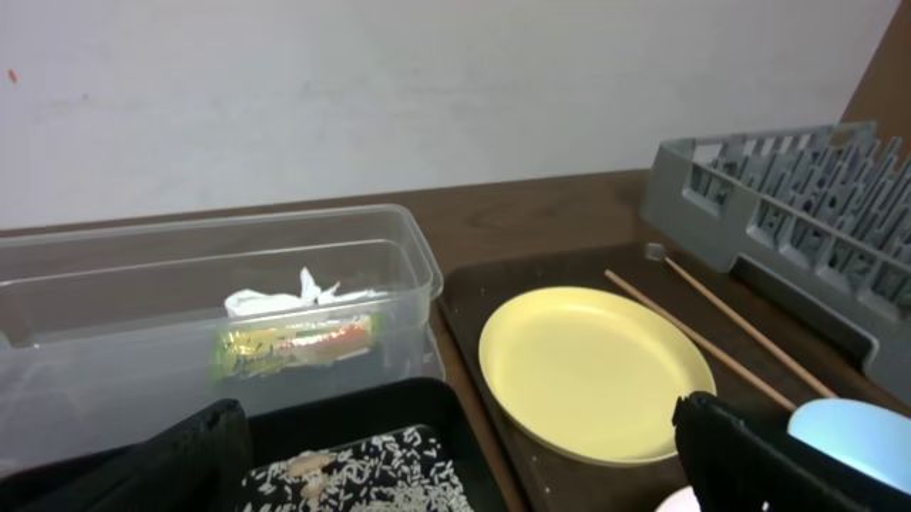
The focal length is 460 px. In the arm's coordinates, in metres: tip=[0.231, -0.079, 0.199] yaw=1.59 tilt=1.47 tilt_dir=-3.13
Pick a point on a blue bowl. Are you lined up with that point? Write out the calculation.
Blue bowl: pixel (859, 433)
Where the gripper would land if lowered vertically: below the picture
Error right in the picture ≈ 0.289 m
Error up in the picture ≈ 0.138 m
Picture right, in the arm's axes = (cos(yaw), sin(yaw)) = (cos(1.59), sin(1.59)) = (-0.019, 1.000)
Picture up, in the arm's axes = (-sin(yaw), cos(yaw)) = (-1.000, -0.019)
Move = error right * picture right + error up * picture up = 0.289 * (-0.019, 1.000) + 0.138 * (-1.000, -0.019) = (-0.143, 0.286) m
New position = tip + move = (0.231, -0.079) + (-0.143, 0.286) = (0.088, 0.207) m
Length of the move = sqrt((-0.143)^2 + 0.286^2) = 0.320 m
Lined up (within 0.02 m)? 0.320 >= 0.02, so no
